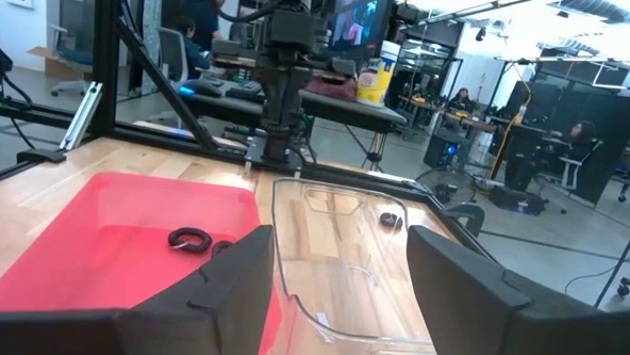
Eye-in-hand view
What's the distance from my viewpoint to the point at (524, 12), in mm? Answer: about 4679 mm
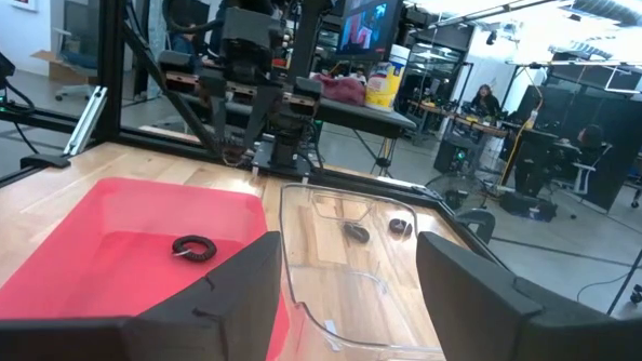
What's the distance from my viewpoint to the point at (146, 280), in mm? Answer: about 358 mm
